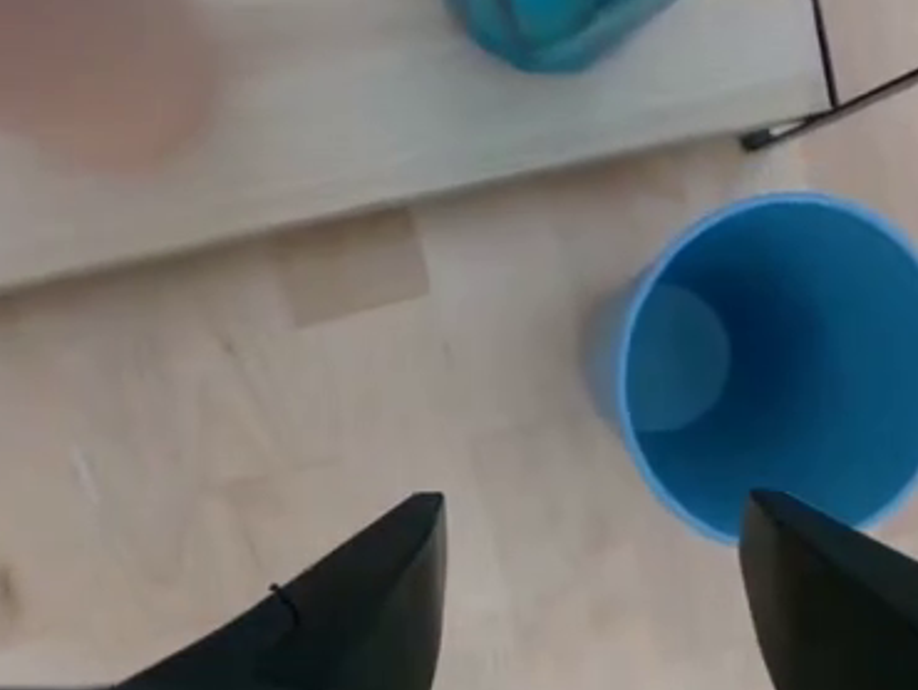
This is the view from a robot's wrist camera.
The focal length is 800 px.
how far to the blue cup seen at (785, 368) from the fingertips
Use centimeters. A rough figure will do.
16cm

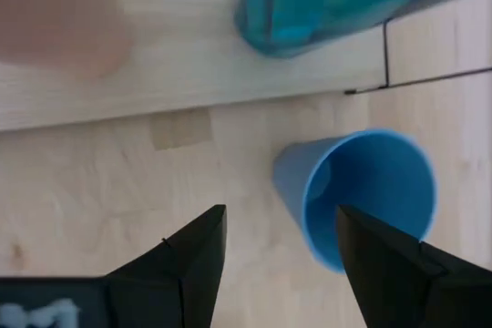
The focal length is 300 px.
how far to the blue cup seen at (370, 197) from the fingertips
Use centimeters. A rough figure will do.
12cm

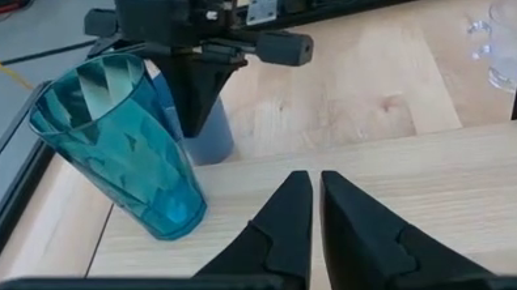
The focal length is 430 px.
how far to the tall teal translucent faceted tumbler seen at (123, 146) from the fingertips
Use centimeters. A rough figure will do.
22cm

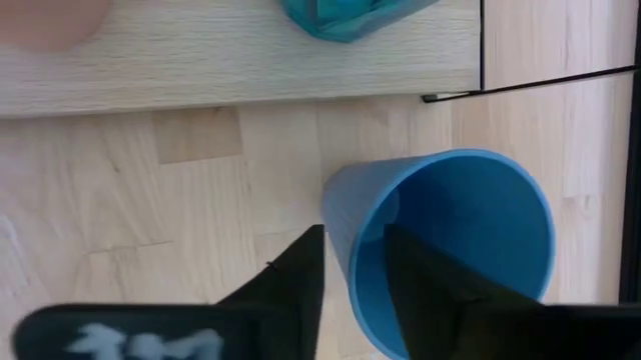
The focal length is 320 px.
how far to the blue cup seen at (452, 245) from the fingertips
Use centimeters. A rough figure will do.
8cm

